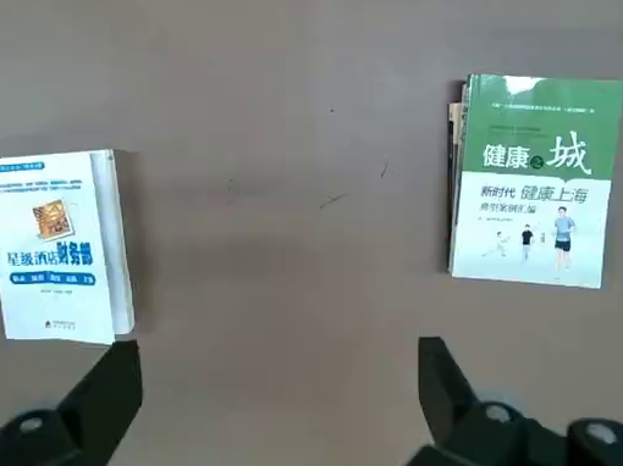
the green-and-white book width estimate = 18 centimeters
